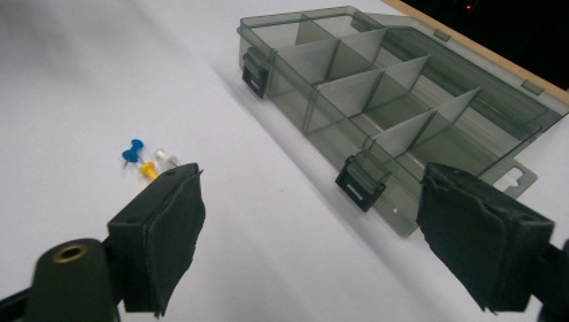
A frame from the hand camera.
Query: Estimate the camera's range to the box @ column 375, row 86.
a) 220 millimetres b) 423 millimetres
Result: a
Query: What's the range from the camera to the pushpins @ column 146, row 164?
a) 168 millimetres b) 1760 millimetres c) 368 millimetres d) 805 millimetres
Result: a
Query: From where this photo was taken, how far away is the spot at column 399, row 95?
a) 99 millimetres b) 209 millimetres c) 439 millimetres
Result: b
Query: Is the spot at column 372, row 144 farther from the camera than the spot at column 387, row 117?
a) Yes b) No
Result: b
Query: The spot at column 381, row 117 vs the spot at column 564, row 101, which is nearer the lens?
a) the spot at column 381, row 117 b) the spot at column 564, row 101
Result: a
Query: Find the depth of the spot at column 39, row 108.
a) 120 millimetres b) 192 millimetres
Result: b
